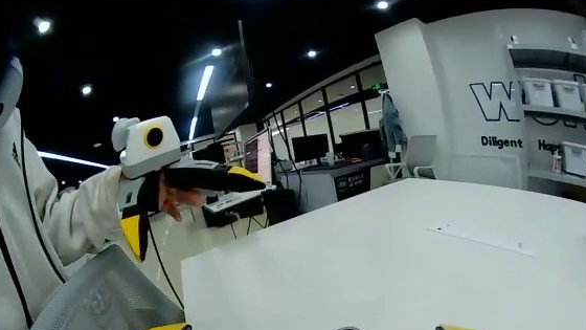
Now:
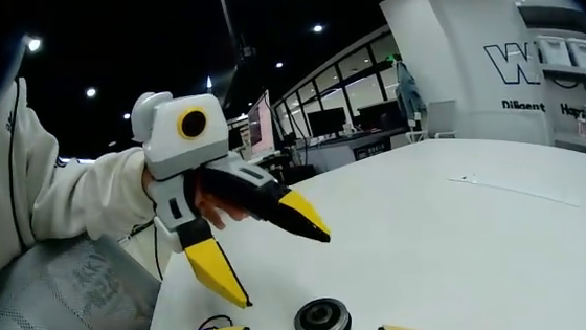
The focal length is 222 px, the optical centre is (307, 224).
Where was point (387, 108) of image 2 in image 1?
[369, 138]
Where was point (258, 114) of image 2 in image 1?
[257, 148]
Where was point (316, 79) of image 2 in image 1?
[302, 101]
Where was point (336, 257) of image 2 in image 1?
[344, 296]
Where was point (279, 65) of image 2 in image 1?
[269, 85]
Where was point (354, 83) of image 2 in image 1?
[338, 108]
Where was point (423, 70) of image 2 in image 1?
[408, 104]
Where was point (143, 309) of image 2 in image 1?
out of view
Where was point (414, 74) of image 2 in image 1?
[399, 108]
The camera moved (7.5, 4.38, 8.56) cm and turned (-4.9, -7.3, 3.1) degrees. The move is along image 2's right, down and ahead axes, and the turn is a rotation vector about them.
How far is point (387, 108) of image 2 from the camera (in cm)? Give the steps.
Same point in image 1: (369, 138)
Lens distortion: too large to triangulate
Depth by eye ≈ 270.3 cm
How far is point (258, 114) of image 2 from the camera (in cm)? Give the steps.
Same point in image 1: (257, 148)
Lens distortion: too large to triangulate
Depth by eye ≈ 81.6 cm
